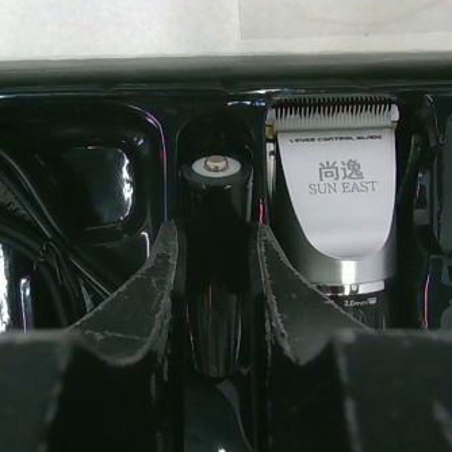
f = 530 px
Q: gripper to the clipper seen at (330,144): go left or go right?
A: right
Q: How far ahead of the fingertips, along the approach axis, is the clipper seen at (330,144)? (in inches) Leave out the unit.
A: 1.2
